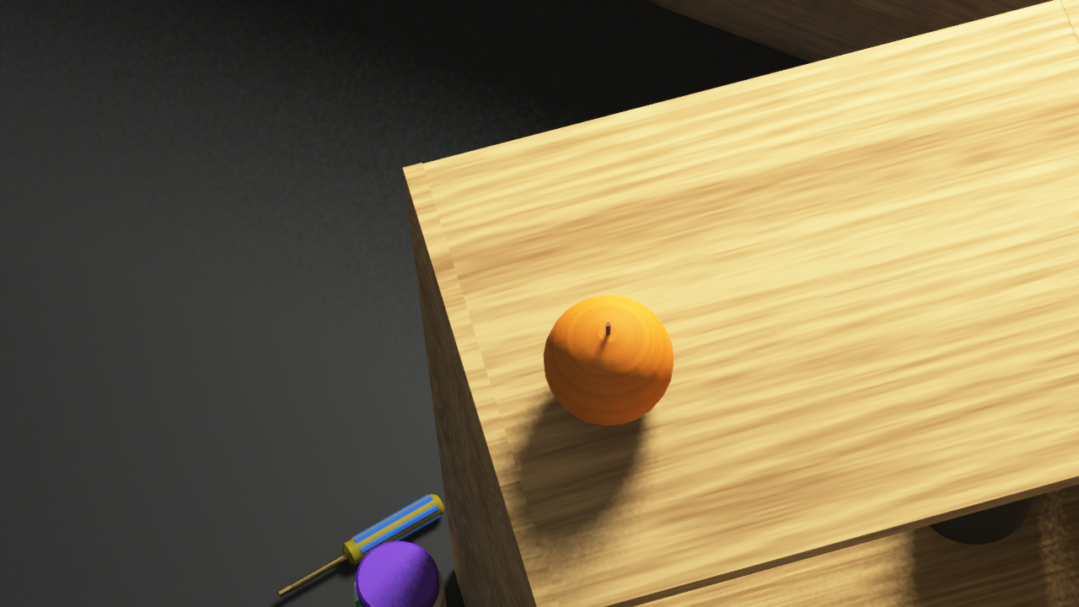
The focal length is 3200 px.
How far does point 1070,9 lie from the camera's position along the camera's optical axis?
70.60 inches

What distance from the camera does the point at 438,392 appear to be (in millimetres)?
1944

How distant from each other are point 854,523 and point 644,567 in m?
0.111

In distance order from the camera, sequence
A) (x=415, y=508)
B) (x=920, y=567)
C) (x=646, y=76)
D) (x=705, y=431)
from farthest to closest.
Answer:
(x=646, y=76)
(x=415, y=508)
(x=920, y=567)
(x=705, y=431)

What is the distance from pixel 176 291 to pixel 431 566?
342 mm

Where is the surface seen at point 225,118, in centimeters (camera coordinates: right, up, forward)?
(-24.0, 14.1, 244.2)

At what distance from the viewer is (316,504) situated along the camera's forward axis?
2293 millimetres

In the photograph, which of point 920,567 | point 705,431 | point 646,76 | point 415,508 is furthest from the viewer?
point 646,76

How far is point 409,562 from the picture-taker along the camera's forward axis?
7.116 feet

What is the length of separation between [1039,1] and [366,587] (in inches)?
24.70

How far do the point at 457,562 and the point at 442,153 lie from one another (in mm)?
362

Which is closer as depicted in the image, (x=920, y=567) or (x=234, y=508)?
(x=920, y=567)

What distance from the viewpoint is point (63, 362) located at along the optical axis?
2350 mm

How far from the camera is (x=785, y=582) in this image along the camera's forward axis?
1943 mm

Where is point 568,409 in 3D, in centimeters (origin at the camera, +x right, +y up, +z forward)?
(1.5, -5.5, 165.8)

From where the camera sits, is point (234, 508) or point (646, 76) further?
point (646, 76)

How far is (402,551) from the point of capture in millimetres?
2173

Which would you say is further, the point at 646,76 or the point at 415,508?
the point at 646,76

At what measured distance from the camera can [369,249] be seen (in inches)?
93.99

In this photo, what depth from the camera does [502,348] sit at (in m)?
1.706

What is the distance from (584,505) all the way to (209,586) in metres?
0.663

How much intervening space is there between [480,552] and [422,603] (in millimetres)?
219

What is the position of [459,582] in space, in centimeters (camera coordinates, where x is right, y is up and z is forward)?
(-5.6, -19.5, 224.1)
